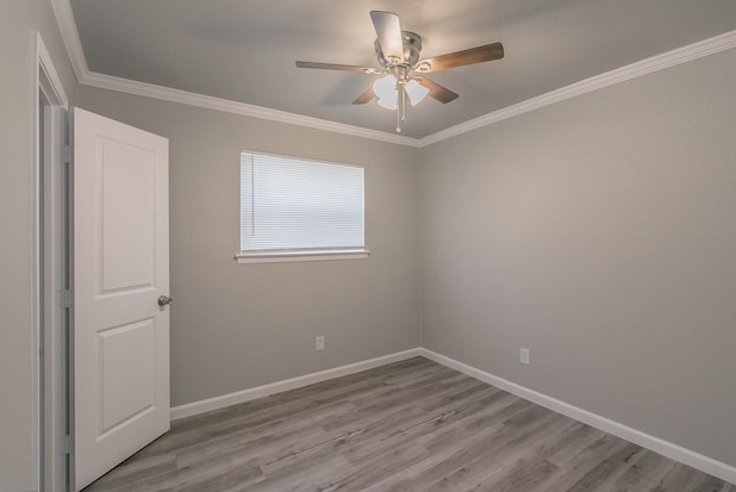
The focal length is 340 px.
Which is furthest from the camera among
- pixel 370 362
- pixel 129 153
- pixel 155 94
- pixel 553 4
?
pixel 370 362

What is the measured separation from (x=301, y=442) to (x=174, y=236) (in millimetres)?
1758

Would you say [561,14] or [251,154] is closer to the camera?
[561,14]

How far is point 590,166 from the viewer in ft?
8.17

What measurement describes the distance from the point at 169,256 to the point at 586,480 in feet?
10.0

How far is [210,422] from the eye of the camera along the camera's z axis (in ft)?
8.46

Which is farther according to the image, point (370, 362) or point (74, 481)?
point (370, 362)

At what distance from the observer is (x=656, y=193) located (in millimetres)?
2189

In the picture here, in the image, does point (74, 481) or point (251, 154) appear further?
point (251, 154)

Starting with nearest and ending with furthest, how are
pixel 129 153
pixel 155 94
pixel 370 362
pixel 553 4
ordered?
pixel 553 4 < pixel 129 153 < pixel 155 94 < pixel 370 362

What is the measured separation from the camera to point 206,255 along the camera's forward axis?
8.99ft

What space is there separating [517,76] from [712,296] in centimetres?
180

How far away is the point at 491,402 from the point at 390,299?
4.55 feet

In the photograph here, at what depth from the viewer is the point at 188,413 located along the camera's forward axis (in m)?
2.66

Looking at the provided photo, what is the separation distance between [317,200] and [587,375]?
2646mm

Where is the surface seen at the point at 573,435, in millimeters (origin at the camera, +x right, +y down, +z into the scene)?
(1425, 1313, 2380)

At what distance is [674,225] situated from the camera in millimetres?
2120

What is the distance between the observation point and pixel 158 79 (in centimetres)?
239

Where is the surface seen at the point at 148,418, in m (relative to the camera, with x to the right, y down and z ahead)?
(-1.45, 1.14, 2.28)

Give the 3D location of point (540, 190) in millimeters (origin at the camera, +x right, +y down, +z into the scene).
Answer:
(1415, -461, 2806)

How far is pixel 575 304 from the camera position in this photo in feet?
8.51

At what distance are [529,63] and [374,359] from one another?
2.94 m

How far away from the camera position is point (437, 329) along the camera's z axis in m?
3.76
